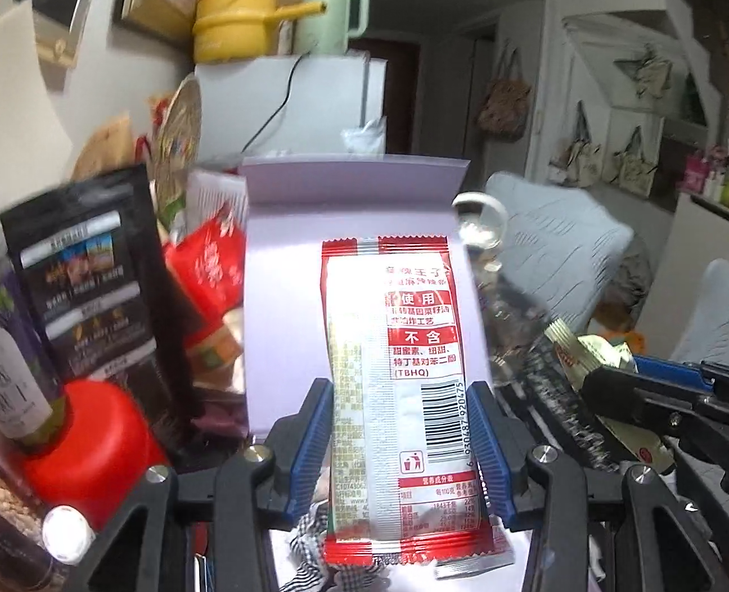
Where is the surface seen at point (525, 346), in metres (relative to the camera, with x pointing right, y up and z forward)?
(0.186, -0.059, 0.368)

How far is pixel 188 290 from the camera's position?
0.261 m

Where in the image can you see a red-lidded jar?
(89, 441)

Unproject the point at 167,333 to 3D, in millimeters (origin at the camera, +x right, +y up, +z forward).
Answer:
(-167, -31, 256)

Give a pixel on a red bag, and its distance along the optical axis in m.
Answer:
(213, 267), 0.391 m

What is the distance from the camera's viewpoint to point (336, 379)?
12.0 cm

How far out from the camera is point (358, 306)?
0.137 m

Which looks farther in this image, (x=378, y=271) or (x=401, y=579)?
(x=401, y=579)

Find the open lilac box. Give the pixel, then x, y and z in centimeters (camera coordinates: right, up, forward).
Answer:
(286, 278), at (-7.3, 1.6, 31.7)

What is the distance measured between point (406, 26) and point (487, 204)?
3469mm

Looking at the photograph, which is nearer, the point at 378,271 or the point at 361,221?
the point at 378,271

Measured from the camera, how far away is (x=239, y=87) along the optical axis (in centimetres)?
72.8

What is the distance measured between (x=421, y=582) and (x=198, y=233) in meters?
0.466

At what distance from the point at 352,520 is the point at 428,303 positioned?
0.087 metres

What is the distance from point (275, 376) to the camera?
0.936 feet

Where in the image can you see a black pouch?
[89,278]

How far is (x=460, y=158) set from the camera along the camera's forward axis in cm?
294.9

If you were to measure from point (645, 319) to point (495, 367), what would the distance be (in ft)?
5.301

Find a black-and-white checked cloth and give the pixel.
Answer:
(331, 582)

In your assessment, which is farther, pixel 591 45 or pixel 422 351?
pixel 591 45

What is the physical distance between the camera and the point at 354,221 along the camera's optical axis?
34.7 cm

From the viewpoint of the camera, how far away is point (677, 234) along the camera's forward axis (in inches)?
44.88
